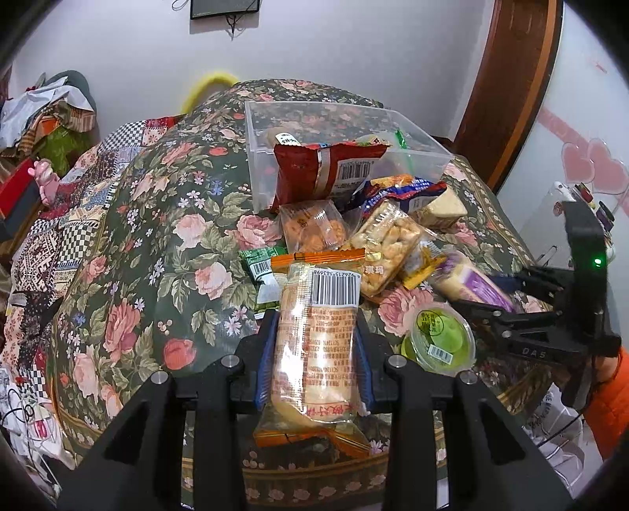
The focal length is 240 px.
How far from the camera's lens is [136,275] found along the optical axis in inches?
7.46

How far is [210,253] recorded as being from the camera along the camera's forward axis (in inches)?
8.16

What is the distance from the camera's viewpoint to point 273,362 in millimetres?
92

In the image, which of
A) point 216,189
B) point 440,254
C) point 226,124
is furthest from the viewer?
point 226,124

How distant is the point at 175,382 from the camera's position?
0.063 metres

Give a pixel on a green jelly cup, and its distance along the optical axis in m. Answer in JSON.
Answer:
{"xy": [440, 334], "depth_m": 0.140}

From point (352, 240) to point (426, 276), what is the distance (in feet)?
0.286

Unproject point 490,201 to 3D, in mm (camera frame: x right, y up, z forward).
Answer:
(313, 94, 344)

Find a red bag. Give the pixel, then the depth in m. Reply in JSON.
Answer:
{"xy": [326, 169], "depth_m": 0.179}

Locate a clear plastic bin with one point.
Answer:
[417,153]

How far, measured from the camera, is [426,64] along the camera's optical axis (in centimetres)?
133.1

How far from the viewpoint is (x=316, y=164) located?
0.566ft

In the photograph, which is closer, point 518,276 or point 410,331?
point 410,331

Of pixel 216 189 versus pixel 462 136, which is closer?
pixel 216 189

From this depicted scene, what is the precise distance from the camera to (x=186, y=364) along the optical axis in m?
0.142

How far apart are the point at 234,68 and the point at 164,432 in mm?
1658

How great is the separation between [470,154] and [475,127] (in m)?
0.270

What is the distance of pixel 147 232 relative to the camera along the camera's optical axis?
231mm

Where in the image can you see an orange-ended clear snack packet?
(319,342)

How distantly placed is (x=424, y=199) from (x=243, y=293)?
0.591 ft

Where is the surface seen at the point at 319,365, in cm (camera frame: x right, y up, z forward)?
(0.1, -4.5, 9.1)
